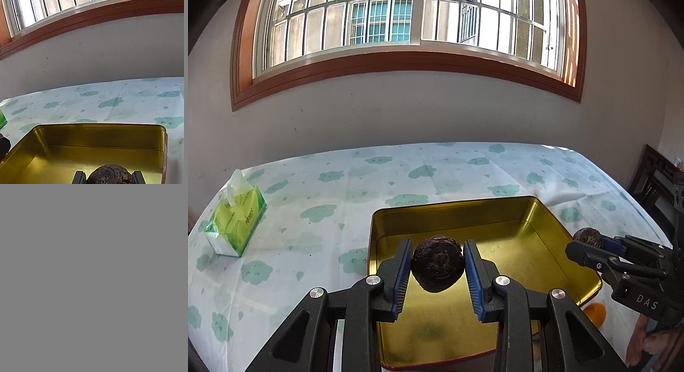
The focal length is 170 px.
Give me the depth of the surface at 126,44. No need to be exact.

633 mm

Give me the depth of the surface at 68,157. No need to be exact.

273 mm

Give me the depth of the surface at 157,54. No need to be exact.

596 mm

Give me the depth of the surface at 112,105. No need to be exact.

421 mm

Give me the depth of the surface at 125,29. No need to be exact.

613 mm

